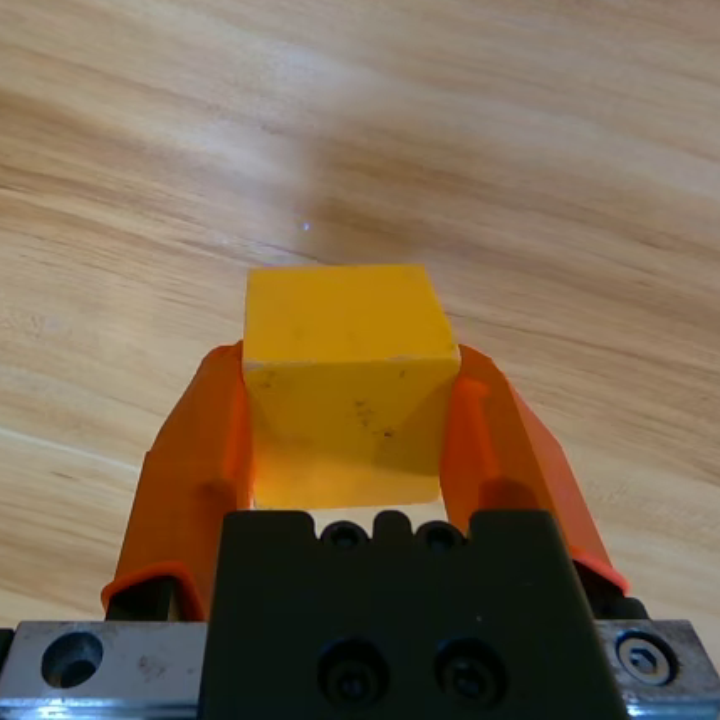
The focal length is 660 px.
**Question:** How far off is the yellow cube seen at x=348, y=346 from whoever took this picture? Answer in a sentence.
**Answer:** Seen from the camera, the yellow cube seen at x=348, y=346 lies at a depth of 126 mm.

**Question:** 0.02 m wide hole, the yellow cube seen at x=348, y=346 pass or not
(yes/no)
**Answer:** No.

